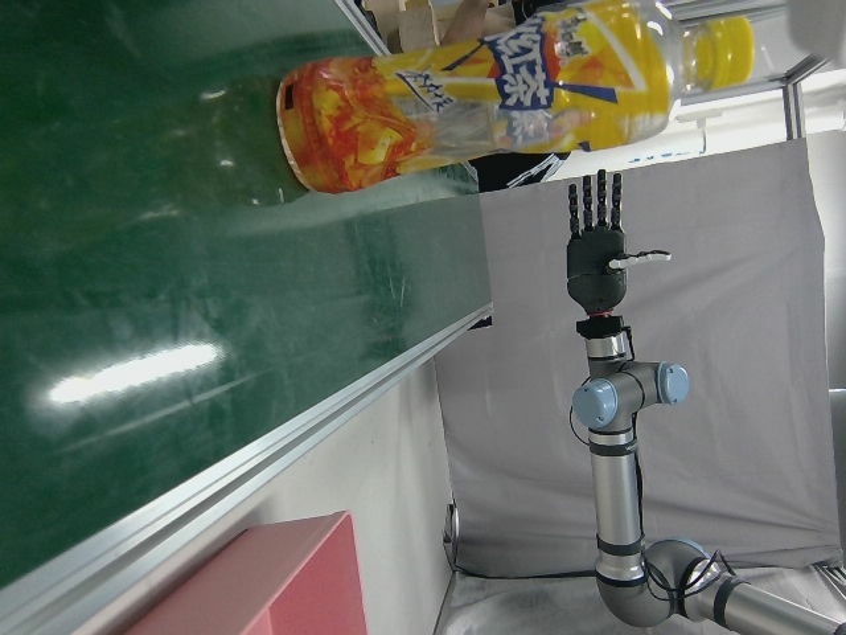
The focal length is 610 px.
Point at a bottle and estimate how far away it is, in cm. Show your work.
Position in the image: (588, 76)
Edge pixels: (505, 34), (532, 152)
Apparent span = √((532 − 505)² + (152 − 34)²) = 121 px
Actual span ≈ 5.5 cm
Depth = focal length × actual span / apparent span = 610 × 5.5 / 121 = 27.7 cm
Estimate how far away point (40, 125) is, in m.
0.151
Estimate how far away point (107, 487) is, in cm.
16.2
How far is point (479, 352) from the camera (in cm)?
155.0
